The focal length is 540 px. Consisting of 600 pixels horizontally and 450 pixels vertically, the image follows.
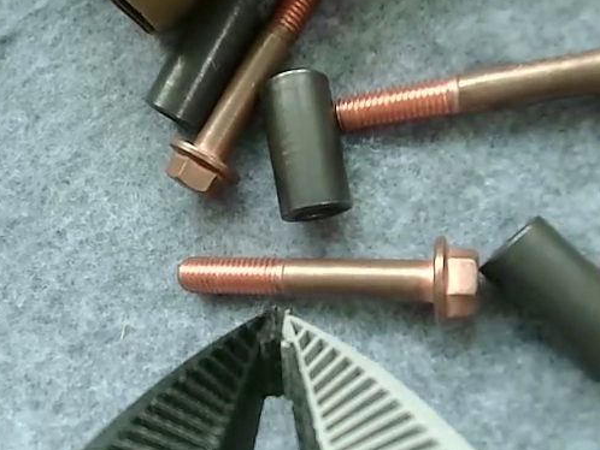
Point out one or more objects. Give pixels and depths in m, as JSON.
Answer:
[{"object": "copper flanged bolt", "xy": [319, 274], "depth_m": 0.133}]

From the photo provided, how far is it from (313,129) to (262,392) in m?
0.063

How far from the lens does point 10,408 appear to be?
15.7 centimetres

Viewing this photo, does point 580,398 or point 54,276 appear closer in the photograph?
point 580,398

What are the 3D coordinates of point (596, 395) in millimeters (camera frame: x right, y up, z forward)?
(68, -39, 125)

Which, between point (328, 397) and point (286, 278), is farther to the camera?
point (286, 278)

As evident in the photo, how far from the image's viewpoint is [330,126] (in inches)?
5.30

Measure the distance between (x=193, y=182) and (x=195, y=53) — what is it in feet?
0.108

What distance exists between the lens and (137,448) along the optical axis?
8.6cm

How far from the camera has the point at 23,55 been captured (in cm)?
17.0

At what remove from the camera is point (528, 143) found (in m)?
0.135

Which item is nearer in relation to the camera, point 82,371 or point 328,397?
point 328,397

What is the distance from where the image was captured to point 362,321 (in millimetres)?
139

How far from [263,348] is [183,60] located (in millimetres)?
76

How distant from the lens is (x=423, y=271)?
12.5cm

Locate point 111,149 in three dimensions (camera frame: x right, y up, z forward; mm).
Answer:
(-55, 22, 160)

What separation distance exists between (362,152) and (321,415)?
0.074 m

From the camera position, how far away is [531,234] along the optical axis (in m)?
0.119
